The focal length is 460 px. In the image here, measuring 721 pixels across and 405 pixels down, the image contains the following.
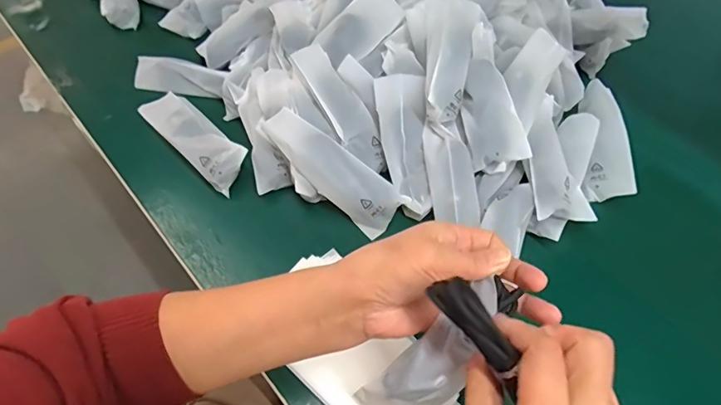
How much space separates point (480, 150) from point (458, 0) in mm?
171

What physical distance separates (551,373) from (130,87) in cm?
55.2

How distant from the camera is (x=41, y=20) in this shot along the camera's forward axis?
64.4 cm

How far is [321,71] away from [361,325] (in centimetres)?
29.3

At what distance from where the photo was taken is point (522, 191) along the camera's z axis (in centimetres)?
45.7

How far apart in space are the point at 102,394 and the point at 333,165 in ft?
0.85

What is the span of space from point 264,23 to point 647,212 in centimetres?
48.1

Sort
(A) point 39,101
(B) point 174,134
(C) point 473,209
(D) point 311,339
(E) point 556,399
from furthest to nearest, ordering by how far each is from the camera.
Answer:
1. (A) point 39,101
2. (B) point 174,134
3. (C) point 473,209
4. (D) point 311,339
5. (E) point 556,399

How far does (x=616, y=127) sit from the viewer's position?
498 mm

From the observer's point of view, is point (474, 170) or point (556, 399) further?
point (474, 170)

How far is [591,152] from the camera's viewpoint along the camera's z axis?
483mm

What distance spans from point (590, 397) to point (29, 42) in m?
0.76

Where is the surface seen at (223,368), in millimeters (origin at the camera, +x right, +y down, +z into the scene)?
(-92, 112, 311)

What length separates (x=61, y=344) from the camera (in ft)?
0.95

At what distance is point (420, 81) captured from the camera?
0.47 meters

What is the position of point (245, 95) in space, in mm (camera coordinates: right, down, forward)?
(-130, -120, 522)

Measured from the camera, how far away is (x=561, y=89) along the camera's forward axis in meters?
0.53

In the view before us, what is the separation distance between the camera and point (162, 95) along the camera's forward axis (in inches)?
21.94

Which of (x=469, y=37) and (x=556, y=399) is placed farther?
(x=469, y=37)

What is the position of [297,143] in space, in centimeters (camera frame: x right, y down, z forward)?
(-6.0, -5.6, 44.2)

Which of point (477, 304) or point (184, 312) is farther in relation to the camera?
point (184, 312)

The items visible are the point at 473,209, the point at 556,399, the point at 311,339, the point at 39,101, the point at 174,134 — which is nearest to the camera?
the point at 556,399

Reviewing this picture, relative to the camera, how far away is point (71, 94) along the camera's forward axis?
57.3cm
